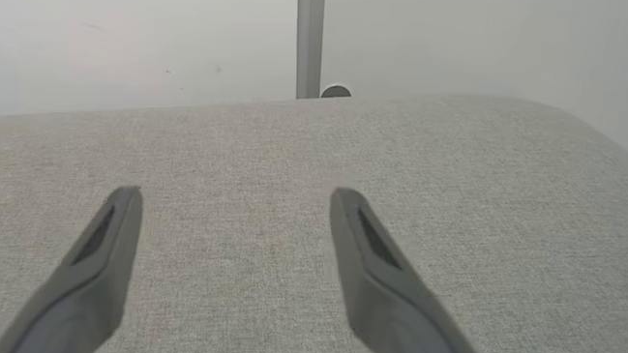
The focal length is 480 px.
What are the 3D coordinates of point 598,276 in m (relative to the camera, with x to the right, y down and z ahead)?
(0.139, 0.048, 0.268)

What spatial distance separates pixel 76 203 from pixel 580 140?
363 mm

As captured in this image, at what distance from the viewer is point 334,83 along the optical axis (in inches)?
26.38

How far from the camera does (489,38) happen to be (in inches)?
26.20

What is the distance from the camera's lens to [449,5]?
0.618 meters

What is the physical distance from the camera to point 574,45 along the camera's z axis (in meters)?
0.691

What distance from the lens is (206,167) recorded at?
1.009 ft

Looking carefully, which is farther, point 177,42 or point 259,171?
point 177,42

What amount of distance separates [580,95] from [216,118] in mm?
605

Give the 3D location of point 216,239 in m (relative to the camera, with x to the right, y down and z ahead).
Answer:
(-0.052, 0.034, 0.254)

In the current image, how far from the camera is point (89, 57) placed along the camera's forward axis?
1.802ft

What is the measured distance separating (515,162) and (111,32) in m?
0.453

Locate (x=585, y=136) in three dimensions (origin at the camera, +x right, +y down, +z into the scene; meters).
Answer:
(0.206, -0.032, 0.402)

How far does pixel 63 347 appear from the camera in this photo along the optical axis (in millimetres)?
70

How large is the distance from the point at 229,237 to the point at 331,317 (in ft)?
0.221

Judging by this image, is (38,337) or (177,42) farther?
(177,42)

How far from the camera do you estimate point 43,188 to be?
0.277 meters

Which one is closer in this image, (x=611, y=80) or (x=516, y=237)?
(x=516, y=237)

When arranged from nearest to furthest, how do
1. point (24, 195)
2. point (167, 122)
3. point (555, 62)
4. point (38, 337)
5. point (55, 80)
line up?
point (38, 337) → point (24, 195) → point (167, 122) → point (55, 80) → point (555, 62)

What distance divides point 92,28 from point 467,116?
42.6cm

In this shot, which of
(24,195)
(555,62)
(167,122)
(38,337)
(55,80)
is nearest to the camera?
(38,337)

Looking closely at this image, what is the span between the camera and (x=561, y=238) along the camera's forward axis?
28.9 cm

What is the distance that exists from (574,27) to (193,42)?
50.1cm
